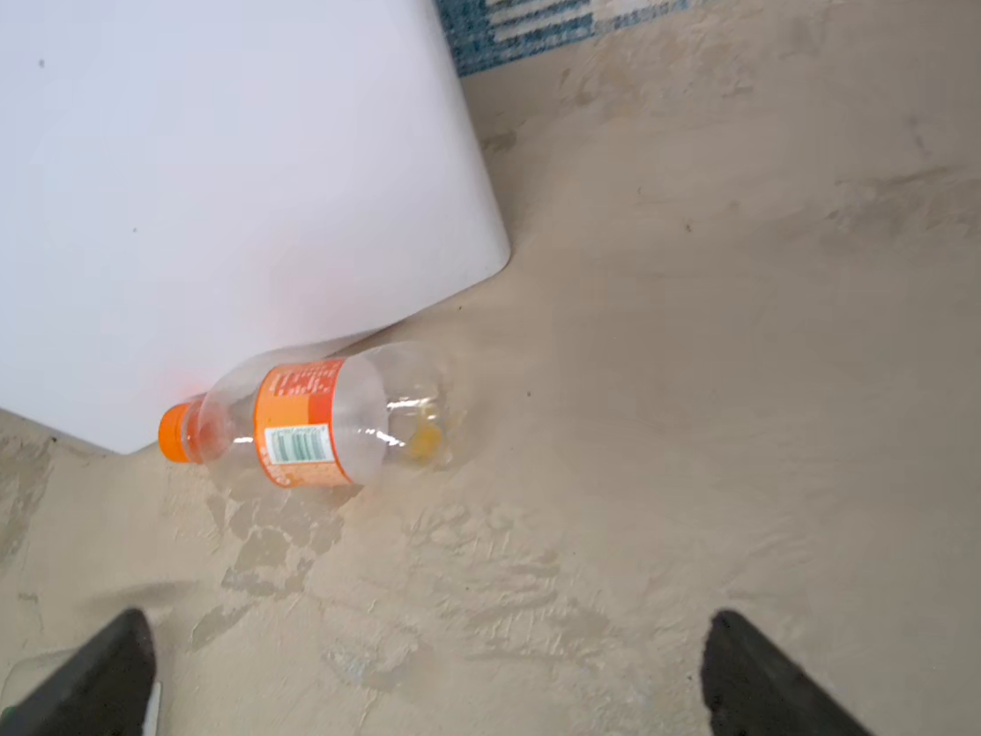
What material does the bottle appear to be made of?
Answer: The bottle appears to be made of clear plastic.
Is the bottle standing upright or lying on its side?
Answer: Lying on its side
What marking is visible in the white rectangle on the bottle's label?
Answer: A barcode with dark vertical bars is printed in the white rectangle.
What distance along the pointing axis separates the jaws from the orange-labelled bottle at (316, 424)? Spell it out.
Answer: Fifteen centimetres
